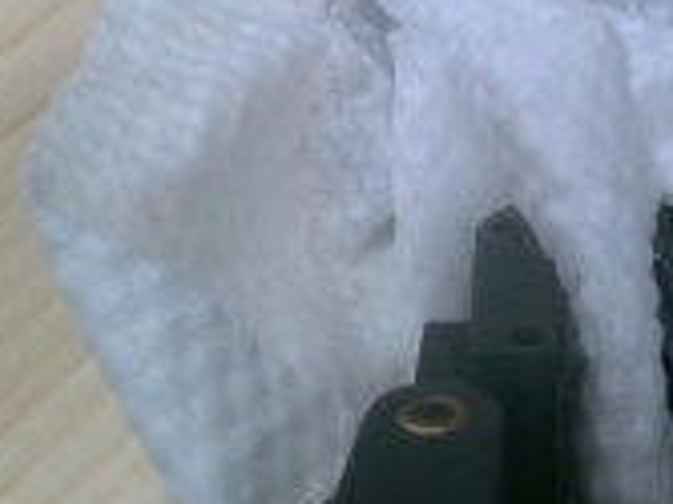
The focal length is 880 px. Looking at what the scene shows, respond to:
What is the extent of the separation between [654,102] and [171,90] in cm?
5.8

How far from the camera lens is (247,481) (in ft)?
0.308

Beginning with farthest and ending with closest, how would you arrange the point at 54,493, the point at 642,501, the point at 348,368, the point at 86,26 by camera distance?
1. the point at 86,26
2. the point at 54,493
3. the point at 348,368
4. the point at 642,501

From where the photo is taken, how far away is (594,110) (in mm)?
89

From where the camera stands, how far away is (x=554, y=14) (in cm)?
9.7

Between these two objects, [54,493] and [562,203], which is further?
[54,493]

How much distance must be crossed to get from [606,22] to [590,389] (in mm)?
51

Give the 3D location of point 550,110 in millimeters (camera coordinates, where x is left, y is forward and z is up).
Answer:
(-22, 89, 15)

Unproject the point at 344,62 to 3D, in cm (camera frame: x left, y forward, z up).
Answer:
(-0.1, 11.4, 2.4)

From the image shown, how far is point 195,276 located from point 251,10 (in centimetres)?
4.1

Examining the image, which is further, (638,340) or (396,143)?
(396,143)

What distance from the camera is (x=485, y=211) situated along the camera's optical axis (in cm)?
9.6

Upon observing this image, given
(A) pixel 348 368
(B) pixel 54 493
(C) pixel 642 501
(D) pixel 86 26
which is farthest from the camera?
(D) pixel 86 26

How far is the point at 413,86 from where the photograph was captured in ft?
0.339

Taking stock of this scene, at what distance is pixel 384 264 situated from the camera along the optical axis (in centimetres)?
10.2

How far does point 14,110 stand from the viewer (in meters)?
0.160

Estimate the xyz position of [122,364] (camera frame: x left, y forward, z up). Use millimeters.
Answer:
(22, 98, -12)

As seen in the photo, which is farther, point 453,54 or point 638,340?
point 453,54

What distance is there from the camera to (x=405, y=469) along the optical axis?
6.2 centimetres

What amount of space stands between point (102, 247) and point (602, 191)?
0.179ft

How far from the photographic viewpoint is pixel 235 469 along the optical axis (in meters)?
0.094

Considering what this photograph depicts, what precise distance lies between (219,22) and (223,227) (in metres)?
0.032
